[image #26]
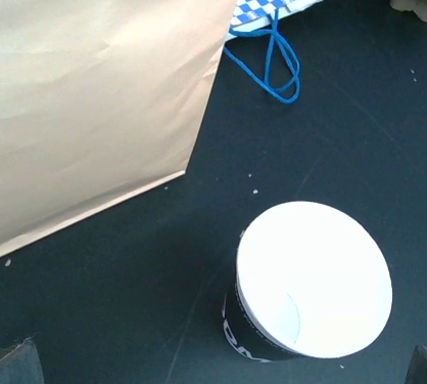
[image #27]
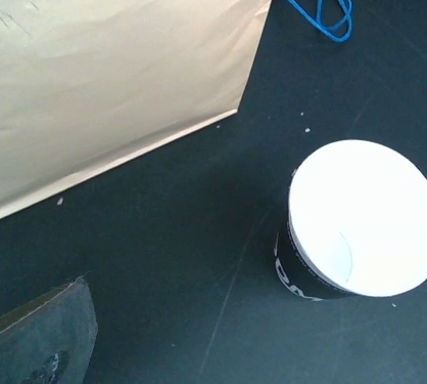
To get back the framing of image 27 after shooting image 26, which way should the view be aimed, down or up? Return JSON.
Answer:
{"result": "down"}
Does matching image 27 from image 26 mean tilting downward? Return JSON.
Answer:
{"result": "yes"}
